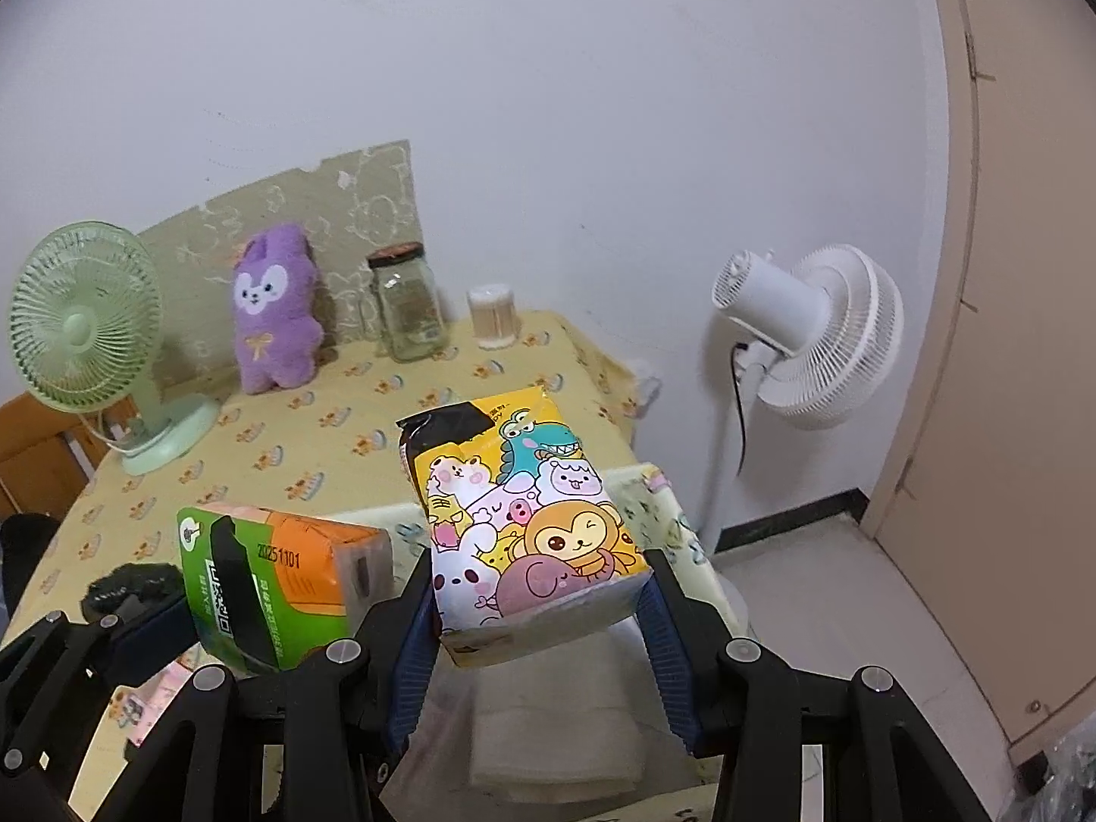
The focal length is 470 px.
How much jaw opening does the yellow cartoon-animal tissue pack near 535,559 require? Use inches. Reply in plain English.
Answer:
Roughly 1.8 inches.
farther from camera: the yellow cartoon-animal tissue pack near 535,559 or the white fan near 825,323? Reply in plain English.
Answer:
I'd go with the white fan.
